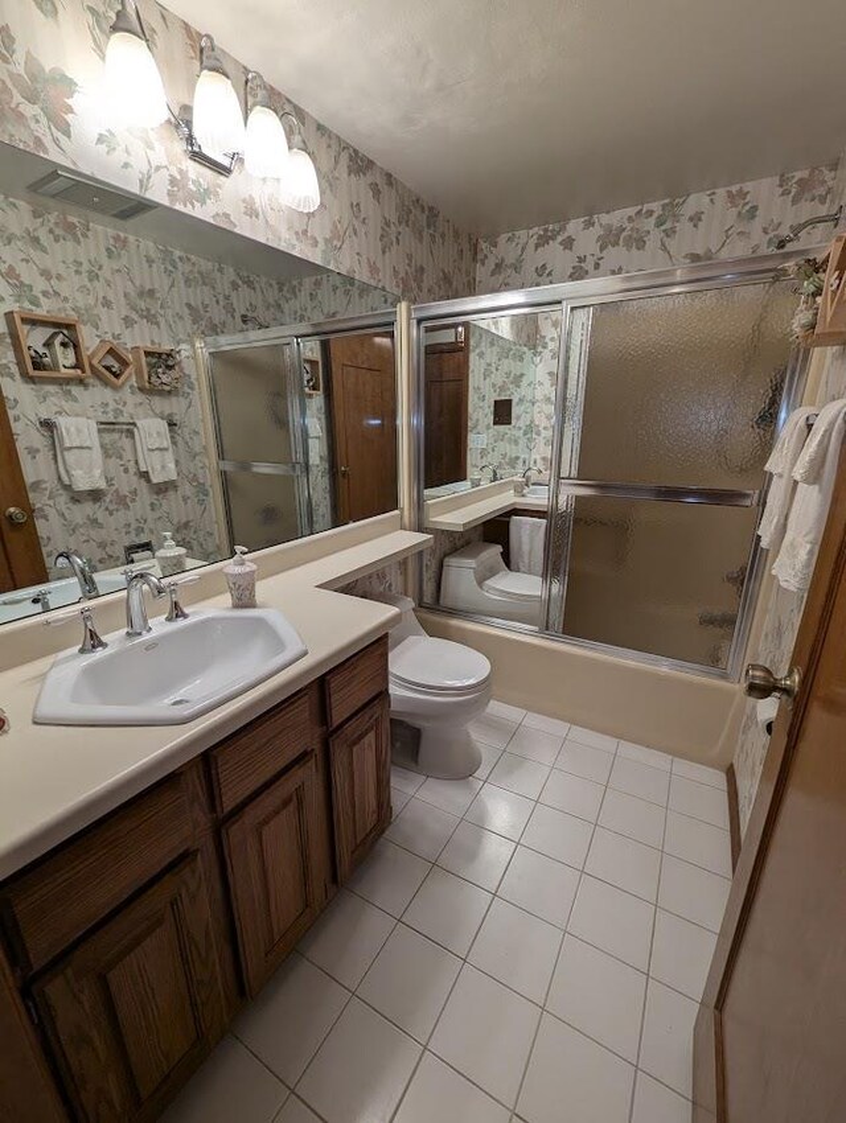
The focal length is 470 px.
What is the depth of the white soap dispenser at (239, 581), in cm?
130.5
